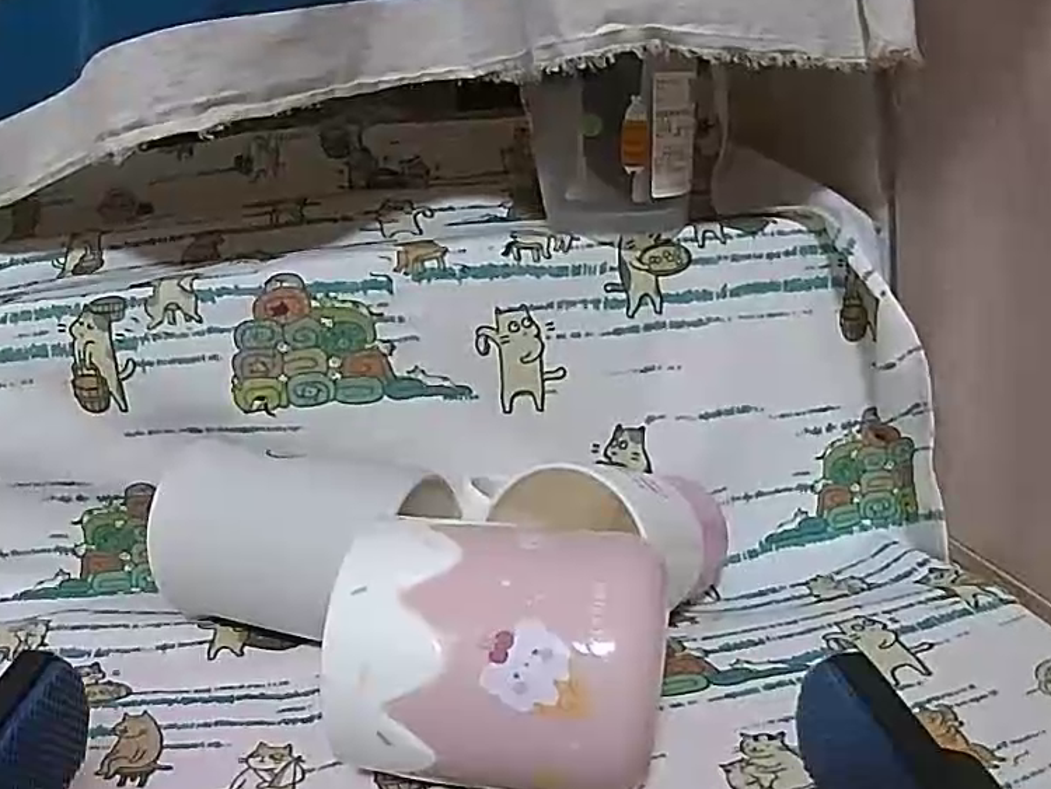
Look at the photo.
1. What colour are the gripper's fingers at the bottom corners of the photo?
They are dark blue and black.
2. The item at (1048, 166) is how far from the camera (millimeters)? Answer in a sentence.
The item at (1048, 166) sits about 287 mm away.
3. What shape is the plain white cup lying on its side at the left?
Roughly cylindrical
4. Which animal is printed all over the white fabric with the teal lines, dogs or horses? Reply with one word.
Cats
